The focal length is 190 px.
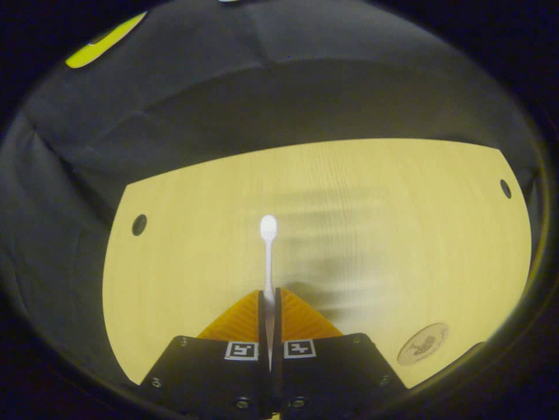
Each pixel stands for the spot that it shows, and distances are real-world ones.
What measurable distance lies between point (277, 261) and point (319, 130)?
0.354m

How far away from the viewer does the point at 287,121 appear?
1.349 feet

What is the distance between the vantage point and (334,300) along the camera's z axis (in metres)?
0.234

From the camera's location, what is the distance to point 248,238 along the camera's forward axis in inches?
12.06

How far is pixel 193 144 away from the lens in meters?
0.476

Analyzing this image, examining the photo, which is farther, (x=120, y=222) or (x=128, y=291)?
(x=120, y=222)

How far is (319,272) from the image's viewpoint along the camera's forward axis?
10.32 inches

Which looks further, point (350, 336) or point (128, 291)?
point (128, 291)

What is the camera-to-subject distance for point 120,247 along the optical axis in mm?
353

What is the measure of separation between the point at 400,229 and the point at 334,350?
0.904 ft

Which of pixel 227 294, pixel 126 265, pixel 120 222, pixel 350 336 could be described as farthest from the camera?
pixel 120 222

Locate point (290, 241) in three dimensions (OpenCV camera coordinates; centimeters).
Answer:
(1.7, 5.4, 29.6)

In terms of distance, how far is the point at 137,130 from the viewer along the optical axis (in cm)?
39.8

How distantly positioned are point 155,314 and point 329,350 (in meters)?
0.352

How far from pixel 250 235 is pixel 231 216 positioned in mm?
60

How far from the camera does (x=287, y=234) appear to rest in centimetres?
30.2

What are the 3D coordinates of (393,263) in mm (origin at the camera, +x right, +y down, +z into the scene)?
(178, 86, 246)
